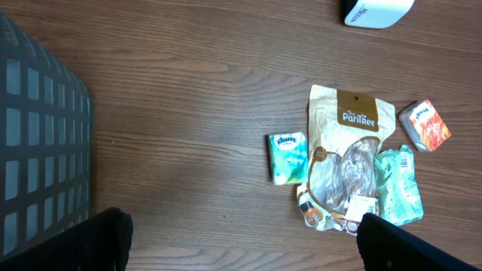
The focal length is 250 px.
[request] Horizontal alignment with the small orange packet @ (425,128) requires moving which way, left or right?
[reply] The lateral correction needed for the small orange packet @ (425,128) is to the right.
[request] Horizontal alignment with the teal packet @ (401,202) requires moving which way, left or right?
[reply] The lateral correction needed for the teal packet @ (401,202) is to the right.
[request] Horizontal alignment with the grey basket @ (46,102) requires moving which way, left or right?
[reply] The lateral correction needed for the grey basket is to the left.
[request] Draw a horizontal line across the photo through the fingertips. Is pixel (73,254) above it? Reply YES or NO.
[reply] NO.
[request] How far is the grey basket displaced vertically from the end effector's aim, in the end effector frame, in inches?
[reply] Viewed through the wrist-mounted camera, the grey basket is displaced vertically from the gripper's boresight by 0.3 inches up.
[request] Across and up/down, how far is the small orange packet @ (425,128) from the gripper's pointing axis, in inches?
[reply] The in-plane displacement from the gripper axis to the small orange packet @ (425,128) amounts to 12.0 inches right and 3.7 inches down.
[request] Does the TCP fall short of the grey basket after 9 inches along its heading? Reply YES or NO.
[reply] NO
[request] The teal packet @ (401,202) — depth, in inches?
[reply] The teal packet @ (401,202) is at a depth of 15.3 inches.
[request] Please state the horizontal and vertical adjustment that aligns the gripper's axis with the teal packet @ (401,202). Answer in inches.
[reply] To line the gripper up with the teal packet @ (401,202) in its own frame, it should move 10.0 inches right and 7.7 inches down.
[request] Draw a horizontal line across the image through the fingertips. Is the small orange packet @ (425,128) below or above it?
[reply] In the image, the small orange packet @ (425,128) is above the fingertips.
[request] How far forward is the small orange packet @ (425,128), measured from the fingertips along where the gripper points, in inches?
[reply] In the pointing direction, the distance still to close between the jaws and the small orange packet @ (425,128) is 11.7 inches.
